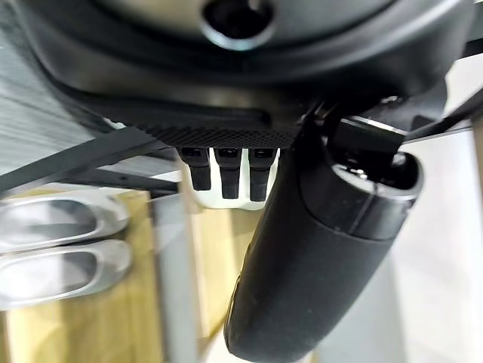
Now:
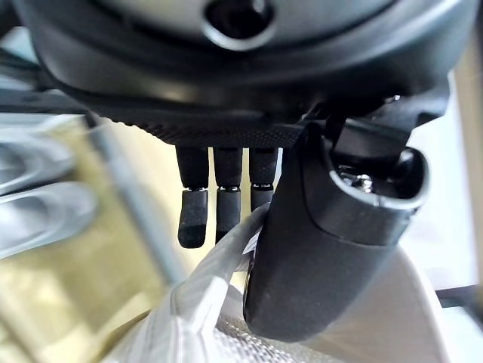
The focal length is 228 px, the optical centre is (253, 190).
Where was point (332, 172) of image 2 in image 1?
moved
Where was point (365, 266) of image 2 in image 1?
on the gripper
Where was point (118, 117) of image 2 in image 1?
on the gripper
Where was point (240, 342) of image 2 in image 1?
out of view
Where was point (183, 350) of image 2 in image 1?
out of view
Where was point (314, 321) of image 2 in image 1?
on the gripper
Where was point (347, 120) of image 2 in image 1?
on the gripper
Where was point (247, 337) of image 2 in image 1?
out of view
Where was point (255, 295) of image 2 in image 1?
on the gripper
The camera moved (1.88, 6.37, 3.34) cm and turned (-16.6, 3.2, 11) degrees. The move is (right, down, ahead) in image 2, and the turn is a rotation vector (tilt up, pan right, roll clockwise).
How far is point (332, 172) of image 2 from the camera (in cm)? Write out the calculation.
Match in image 1: it moved, so can't triangulate
Depth by eye ~ 5.4 cm
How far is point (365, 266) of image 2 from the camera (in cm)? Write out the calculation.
Match in image 1: it moves with the camera, so can't triangulate
Depth by eye ~ 6.4 cm
